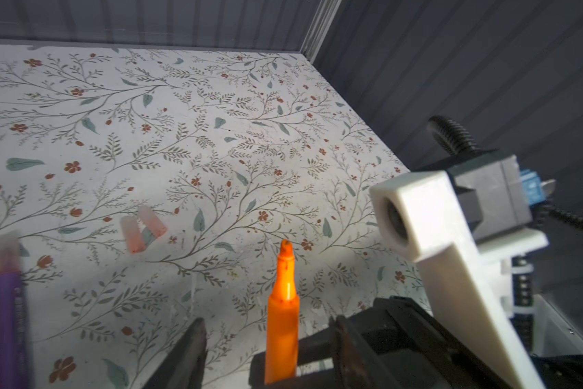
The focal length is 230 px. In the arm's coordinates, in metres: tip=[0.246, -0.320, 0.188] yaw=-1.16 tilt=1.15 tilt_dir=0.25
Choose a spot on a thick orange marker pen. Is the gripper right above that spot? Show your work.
Thick orange marker pen: at (283, 299)
Where the gripper would land: (207, 366)
Error right in the picture ≈ 0.007 m
Error up in the picture ≈ 0.010 m
Picture right, in the arm's axes = (cos(yaw), sin(yaw)) = (cos(-1.16), sin(-1.16)) = (0.399, -0.917)
Picture up, in the arm's axes = (-sin(yaw), cos(yaw)) = (0.917, 0.399)
Move = error right * picture right + error up * picture up = 0.007 * (0.399, -0.917) + 0.010 * (0.917, 0.399) = (0.012, -0.002) m
New position = tip + move = (0.246, -0.320) + (0.012, -0.002) = (0.258, -0.322) m
Length of the move = sqrt(0.012^2 + (-0.002)^2) = 0.012 m
Lined up (within 0.02 m)? 0.012 < 0.02, so yes
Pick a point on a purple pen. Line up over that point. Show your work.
Purple pen: at (11, 306)
Where the gripper would land: (207, 366)
Error right in the picture ≈ -0.167 m
Error up in the picture ≈ 0.036 m
Picture right, in the arm's axes = (cos(yaw), sin(yaw)) = (cos(-1.16), sin(-1.16)) = (0.399, -0.917)
Picture up, in the arm's axes = (-sin(yaw), cos(yaw)) = (0.917, 0.399)
Move = error right * picture right + error up * picture up = -0.167 * (0.399, -0.917) + 0.036 * (0.917, 0.399) = (-0.034, 0.168) m
New position = tip + move = (0.246, -0.320) + (-0.034, 0.168) = (0.212, -0.152) m
Length of the move = sqrt((-0.034)^2 + 0.168^2) = 0.171 m
Lined up already (within 0.02 m)? 0.171 >= 0.02, so no
